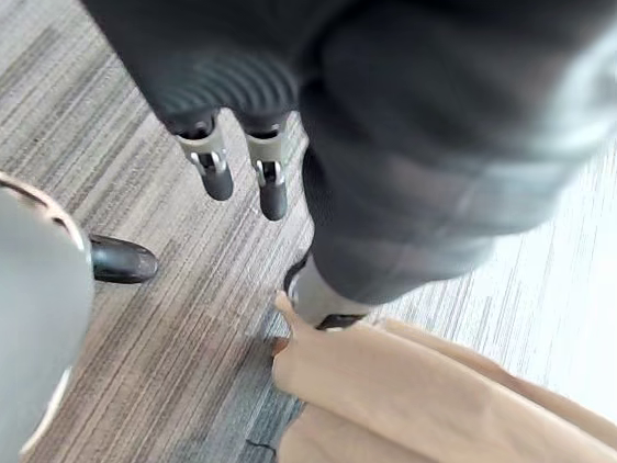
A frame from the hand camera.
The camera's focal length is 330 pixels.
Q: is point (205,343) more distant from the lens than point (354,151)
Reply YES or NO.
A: YES
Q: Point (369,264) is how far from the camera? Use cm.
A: 7.3
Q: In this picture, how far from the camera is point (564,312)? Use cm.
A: 118.1
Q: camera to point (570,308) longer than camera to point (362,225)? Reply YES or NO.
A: YES
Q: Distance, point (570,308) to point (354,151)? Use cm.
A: 152.7
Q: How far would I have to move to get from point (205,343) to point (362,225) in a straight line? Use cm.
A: 55.1
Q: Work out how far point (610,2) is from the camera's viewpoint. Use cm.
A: 4.4
